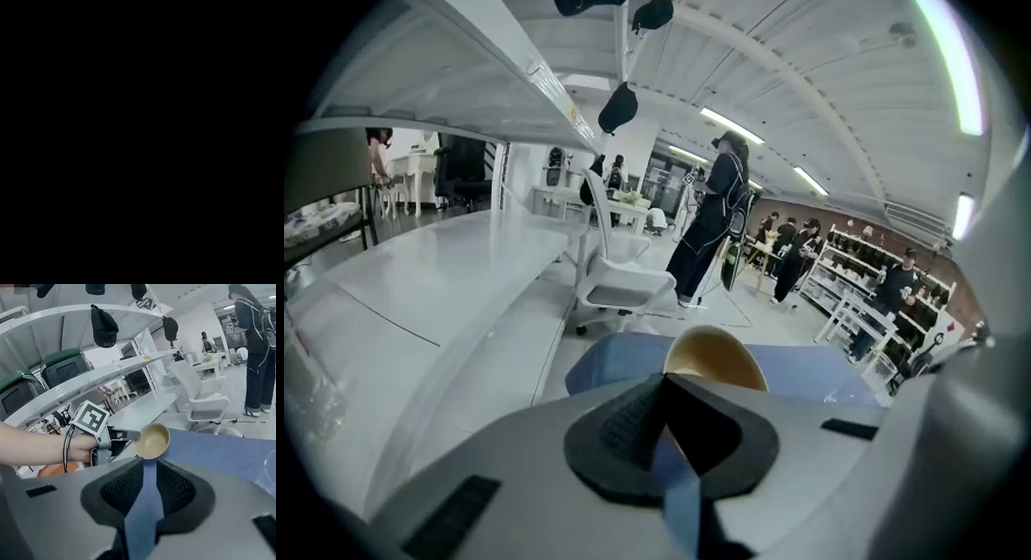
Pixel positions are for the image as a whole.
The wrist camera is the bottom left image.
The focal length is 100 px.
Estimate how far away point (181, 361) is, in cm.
102.3
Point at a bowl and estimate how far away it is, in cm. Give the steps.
Pixel: (153, 440)
Opposite edges: (141, 430), (163, 453)
Size in pixels = sqrt((163 - 141)**2 + (453 - 430)**2) = 32 px
Real size ~ 10.6 cm
Depth = focal length * real size / size in pixels = 100 * 10.6 / 32 = 33.1 cm
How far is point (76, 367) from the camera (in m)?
0.490
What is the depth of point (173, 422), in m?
1.345
